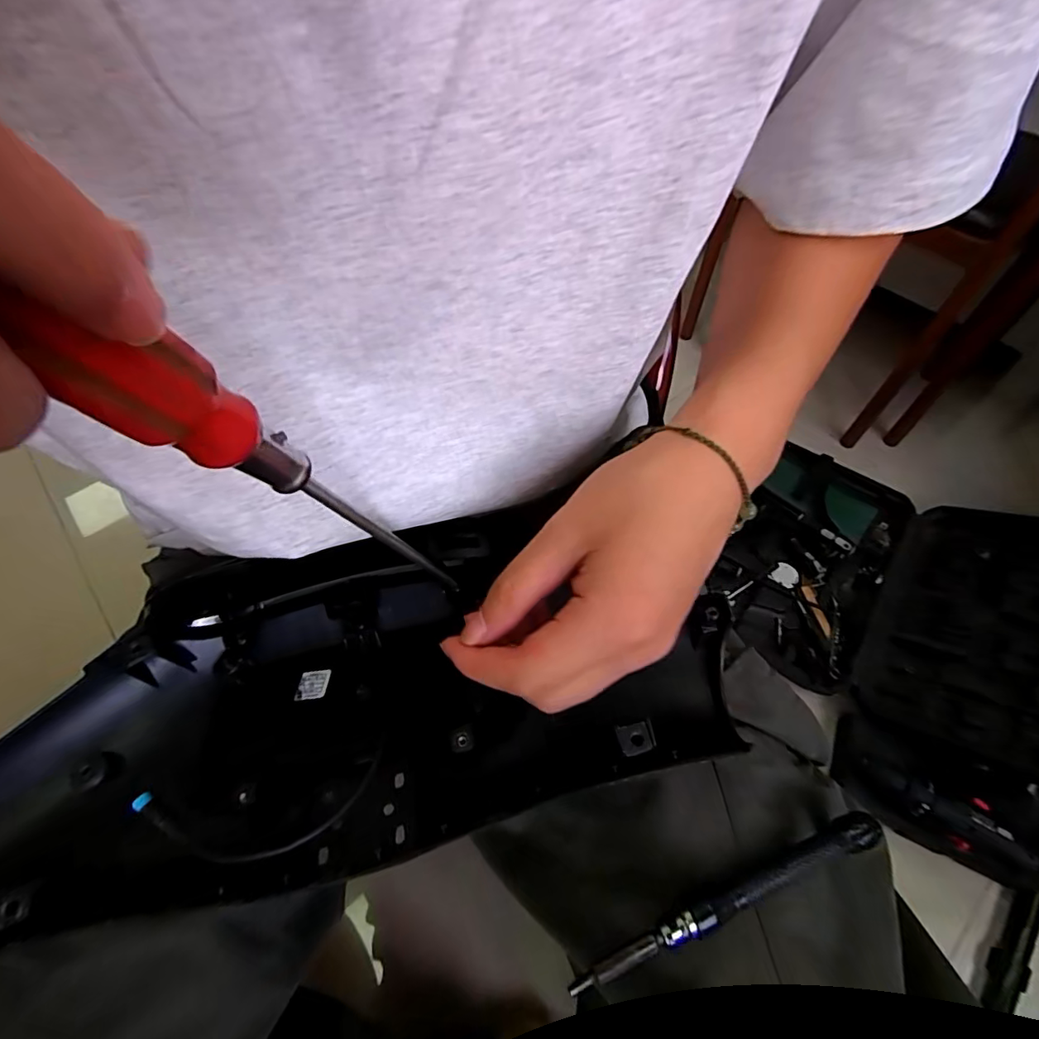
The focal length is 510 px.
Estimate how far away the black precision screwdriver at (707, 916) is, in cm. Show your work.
Edge pixels: (568, 987), (878, 824)
Physical size across the view ≈ 14.6 cm
Apparent size = √((878 - 568)² + (987 - 824)²) = 350 px
Distance from the camera = focal length × physical size / apparent size = 510 × 14.6 / 350 = 21.3 cm
